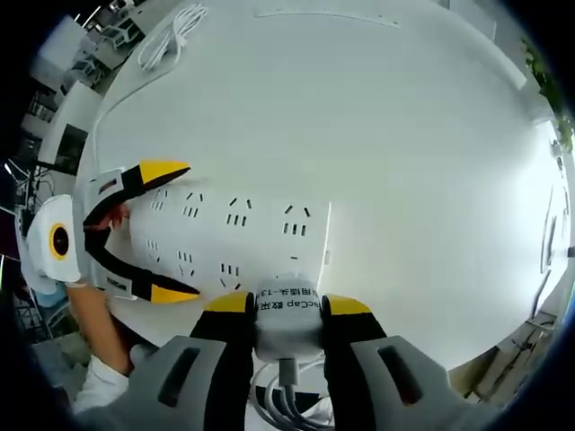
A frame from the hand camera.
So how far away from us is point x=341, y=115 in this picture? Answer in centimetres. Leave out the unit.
17.1
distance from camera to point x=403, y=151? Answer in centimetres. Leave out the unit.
16.0
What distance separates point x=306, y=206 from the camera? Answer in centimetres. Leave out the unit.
14.0
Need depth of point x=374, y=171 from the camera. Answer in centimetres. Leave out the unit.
16.2
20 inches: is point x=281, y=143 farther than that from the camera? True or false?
False
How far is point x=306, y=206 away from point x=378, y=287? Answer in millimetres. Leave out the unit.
103
